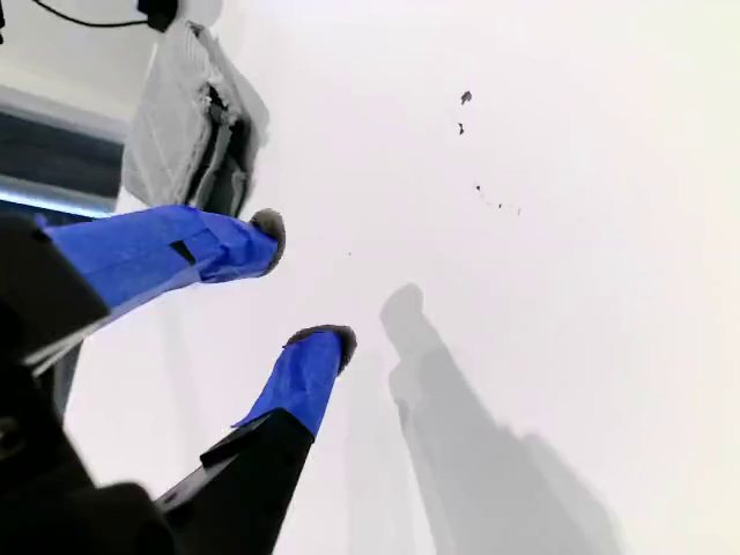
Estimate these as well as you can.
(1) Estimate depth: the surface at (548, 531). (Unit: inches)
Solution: 3.7 in
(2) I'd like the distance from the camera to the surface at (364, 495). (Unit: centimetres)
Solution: 13.9 cm
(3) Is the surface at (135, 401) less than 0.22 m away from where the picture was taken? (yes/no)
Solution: no
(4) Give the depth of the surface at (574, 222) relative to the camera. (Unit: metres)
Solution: 0.098 m
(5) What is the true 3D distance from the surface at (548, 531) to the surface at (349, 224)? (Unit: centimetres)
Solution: 10.2 cm
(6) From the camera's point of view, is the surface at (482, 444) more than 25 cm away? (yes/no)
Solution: no
